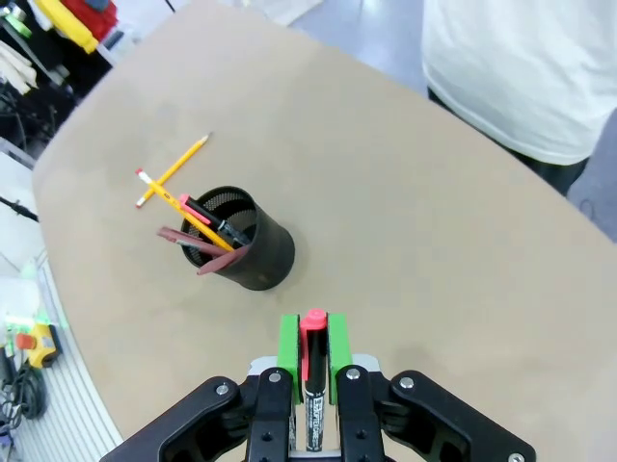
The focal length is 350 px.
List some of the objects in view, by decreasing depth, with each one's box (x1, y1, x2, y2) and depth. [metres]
yellow emergency stop box: [26, 323, 60, 369], 0.585 m
black mesh pen holder: [181, 187, 295, 291], 0.339 m
yellow pencil: [136, 168, 233, 251], 0.302 m

